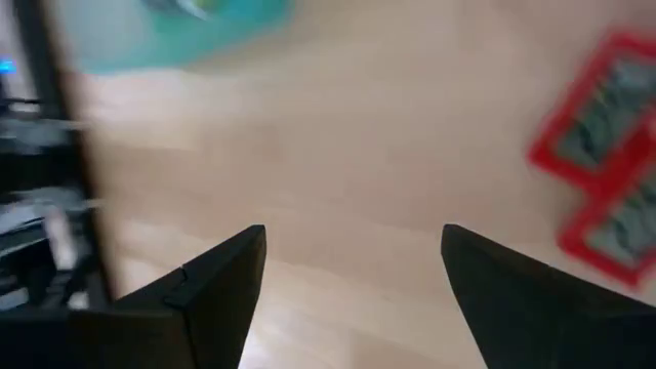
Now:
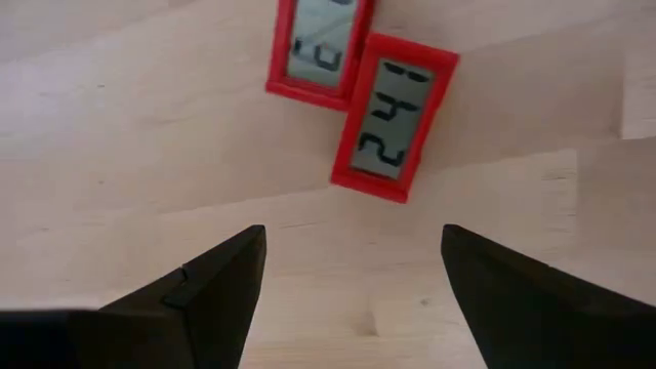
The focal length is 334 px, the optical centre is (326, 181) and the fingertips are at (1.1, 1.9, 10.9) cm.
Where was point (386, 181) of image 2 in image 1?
[620, 266]
